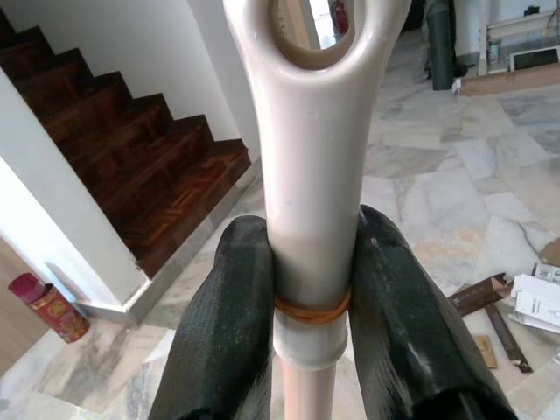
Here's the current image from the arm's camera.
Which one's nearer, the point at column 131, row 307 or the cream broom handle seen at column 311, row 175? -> the cream broom handle seen at column 311, row 175
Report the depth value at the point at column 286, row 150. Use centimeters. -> 6.5 centimeters
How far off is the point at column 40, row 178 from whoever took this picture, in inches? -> 41.0 inches
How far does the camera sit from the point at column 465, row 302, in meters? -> 0.945 meters
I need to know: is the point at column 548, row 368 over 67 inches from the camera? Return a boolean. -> false
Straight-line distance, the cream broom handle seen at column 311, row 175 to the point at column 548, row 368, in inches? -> 40.1 inches
